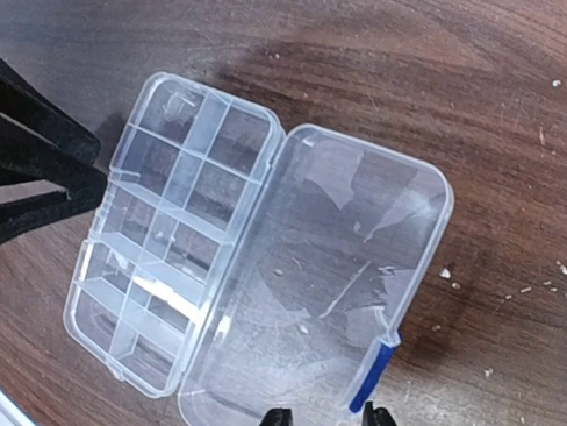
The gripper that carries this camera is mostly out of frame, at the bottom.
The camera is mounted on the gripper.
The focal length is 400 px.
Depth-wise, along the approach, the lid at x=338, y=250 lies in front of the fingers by sixty-eight millimetres.
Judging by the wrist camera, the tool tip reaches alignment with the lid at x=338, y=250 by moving up.
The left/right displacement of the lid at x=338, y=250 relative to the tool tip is five millimetres to the right.
